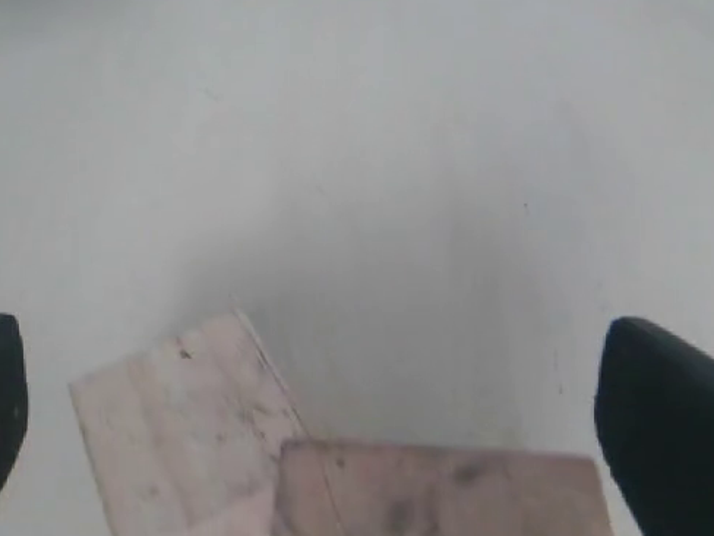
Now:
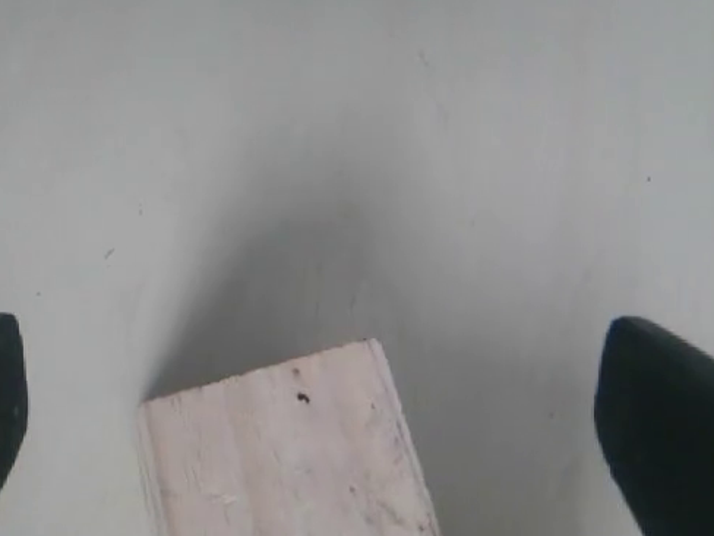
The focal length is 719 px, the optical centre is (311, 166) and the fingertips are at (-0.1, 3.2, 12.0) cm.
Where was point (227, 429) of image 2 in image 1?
[129, 386]
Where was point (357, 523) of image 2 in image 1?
[232, 420]
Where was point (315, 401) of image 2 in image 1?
[195, 356]
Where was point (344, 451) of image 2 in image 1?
[219, 379]
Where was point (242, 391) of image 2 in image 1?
[139, 362]
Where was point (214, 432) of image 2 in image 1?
[119, 390]
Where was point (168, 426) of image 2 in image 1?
[85, 393]
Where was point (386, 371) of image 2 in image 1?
[249, 325]
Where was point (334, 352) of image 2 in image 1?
[209, 324]
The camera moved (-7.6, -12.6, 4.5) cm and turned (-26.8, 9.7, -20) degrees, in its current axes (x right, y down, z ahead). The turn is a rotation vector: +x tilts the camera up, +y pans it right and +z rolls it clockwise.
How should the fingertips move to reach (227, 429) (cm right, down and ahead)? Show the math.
Match in image 1: (129, 386)
Lens distortion: small
Without the rotation = (129, 386) rotated by (26.8, -9.7, 20) degrees = (-13, -51)
Shift in y = -51 - 429 = -480 px
Pixels from centre = -51 - 166 = -217 px
Depth = (focal length * move down - pixels from centre * move ahead) / shift = (719 * (-12.6) - (-217) * 4.5) / (-480) = (-9059.4 - (-976.5)) / (-480) = -8082.9 / (-480) = 16.8 cm
Right of the camera = (x - centre x) * depth / focal length = (227 - 311) * 16.8 / 719 = -2.0 cm
Down from the camera = (y - centre y) * depth / focal length = (429 - 166) * 16.8 / 719 = 6.1 cm
Offset = (right, down, depth) - fingertips = (-2.0, 6.1, 16.8) - (-0.1, 3.2, 12.0) = (-1.9, 2.9, 4.8) cm
Between the fingers? no
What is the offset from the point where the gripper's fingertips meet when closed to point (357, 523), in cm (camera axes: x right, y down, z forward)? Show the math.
Match in image 1: (232, 420)
Lens distortion: small
Without the rotation = (232, 420) rotated by (26.8, -9.7, 20) degrees = (87, 18)
Shift in y = 18 - 523 = -505 px
Pixels from centre = 18 - 166 = -148 px
Depth = (focal length * move down - pixels from centre * move ahead) / shift = (719 * (-12.6) - (-148) * 4.5) / (-505) = (-9059.4 - (-666)) / (-505) = -8393.4 / (-505) = 16.6 cm
Right of the camera = (x - centre x) * depth / focal length = (357 - 311) * 16.6 / 719 = 1.1 cm
Down from the camera = (y - centre y) * depth / focal length = (523 - 166) * 16.6 / 719 = 8.2 cm
Offset = (right, down, depth) - fingertips = (1.1, 8.2, 16.6) - (-0.1, 3.2, 12.0) = (1.2, 5.0, 4.6) cm
Between the fingers? no
